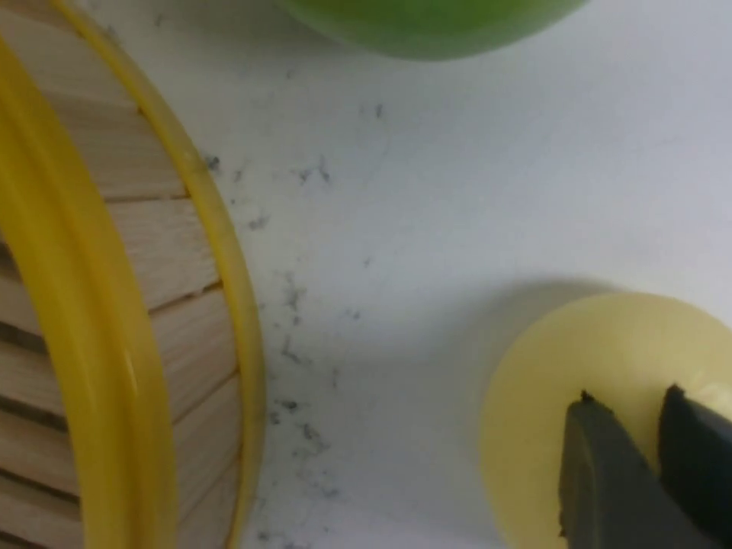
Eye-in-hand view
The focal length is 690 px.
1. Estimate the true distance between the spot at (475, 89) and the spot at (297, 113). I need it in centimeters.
The real-world distance between the spot at (475, 89) and the spot at (297, 113) is approximately 3.7 cm.
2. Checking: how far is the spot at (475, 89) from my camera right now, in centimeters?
From the lens, the spot at (475, 89) is about 14.1 cm away.
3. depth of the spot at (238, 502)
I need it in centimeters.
The depth of the spot at (238, 502) is 14.0 cm.
